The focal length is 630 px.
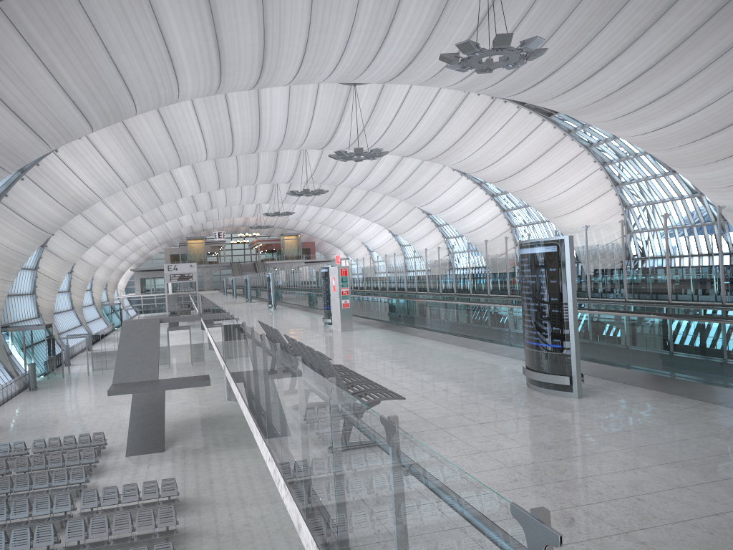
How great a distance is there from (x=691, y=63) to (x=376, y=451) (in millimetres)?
35110

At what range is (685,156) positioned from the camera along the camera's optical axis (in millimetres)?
38148

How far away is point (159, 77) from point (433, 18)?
40.3ft

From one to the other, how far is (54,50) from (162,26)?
13.1 feet

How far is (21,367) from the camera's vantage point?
4688 cm

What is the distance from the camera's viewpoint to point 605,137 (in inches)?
1841

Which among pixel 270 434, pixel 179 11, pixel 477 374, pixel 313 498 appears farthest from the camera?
pixel 179 11

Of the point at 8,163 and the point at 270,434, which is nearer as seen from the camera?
the point at 270,434

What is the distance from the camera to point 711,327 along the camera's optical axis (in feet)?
22.3

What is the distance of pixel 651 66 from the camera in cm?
3192

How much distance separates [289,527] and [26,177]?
32.0 m

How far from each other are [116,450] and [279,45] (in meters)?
18.4

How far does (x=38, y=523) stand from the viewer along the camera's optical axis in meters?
17.0

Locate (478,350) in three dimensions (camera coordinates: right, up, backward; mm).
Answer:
(2118, -1428, -12004)

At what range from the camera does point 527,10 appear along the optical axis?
28.5 meters

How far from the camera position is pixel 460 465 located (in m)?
5.11

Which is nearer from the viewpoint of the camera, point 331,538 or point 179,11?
point 331,538

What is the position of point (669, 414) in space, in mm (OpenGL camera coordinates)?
(3032, -1392, -6349)

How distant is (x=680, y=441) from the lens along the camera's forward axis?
5.40 m

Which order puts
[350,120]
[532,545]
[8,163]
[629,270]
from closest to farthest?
1. [532,545]
2. [629,270]
3. [8,163]
4. [350,120]

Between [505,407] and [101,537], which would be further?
[101,537]

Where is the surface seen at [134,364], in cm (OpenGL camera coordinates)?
(-938, -364, -2571)

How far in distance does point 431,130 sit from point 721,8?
22461 mm
